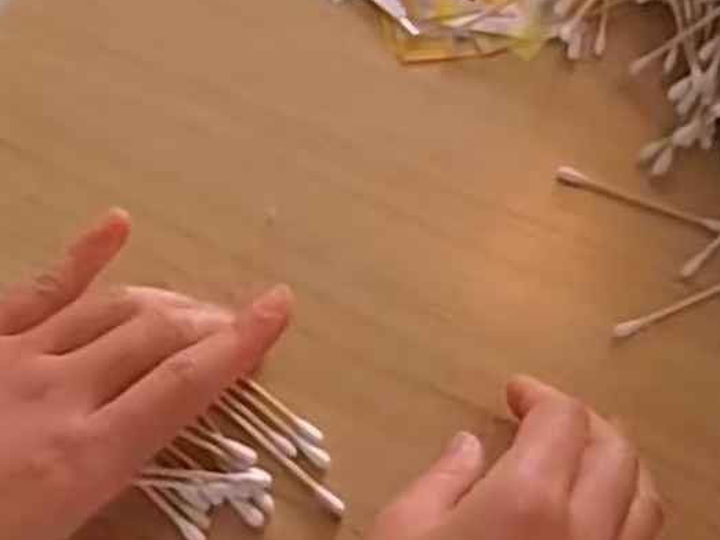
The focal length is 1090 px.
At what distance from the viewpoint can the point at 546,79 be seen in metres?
0.450

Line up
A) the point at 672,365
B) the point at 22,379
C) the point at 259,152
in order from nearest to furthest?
the point at 22,379 < the point at 672,365 < the point at 259,152

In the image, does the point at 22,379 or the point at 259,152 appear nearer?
the point at 22,379

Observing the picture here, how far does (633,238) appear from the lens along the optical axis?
1.357 feet

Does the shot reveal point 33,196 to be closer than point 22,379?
No

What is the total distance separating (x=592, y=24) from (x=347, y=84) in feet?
0.345

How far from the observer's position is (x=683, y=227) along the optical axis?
414 millimetres

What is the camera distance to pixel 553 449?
0.304 metres

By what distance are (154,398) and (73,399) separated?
22mm

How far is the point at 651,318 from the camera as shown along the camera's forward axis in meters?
0.397

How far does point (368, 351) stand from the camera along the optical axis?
1.296 ft

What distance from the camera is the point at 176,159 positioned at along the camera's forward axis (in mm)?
433

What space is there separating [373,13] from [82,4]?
0.383ft

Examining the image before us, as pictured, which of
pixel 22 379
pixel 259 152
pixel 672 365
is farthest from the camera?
pixel 259 152

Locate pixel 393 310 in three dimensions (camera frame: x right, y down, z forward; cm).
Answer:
(1.3, 1.5, 40.1)

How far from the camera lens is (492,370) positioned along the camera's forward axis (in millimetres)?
387

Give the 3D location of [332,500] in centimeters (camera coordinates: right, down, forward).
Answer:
(-0.9, 7.8, 36.5)

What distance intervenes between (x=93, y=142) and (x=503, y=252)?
16.2 centimetres

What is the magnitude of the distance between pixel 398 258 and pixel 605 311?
0.080 meters

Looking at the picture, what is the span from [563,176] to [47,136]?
19.8 centimetres

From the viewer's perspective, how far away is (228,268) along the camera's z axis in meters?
0.411

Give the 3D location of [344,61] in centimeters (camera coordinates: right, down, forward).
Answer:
(-0.5, -8.3, 45.2)
